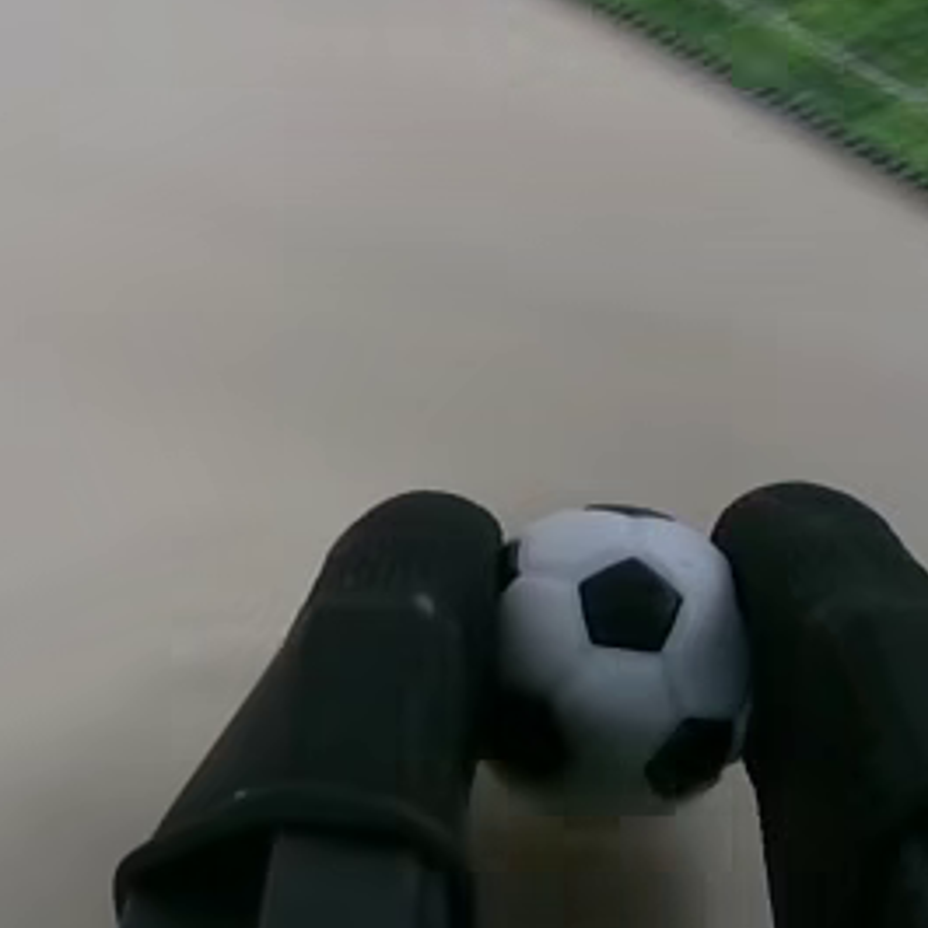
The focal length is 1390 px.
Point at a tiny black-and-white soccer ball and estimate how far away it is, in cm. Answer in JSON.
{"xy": [621, 621], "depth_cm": 8.7}
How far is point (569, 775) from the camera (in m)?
0.088
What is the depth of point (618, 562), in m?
0.090
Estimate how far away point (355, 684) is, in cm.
7.1
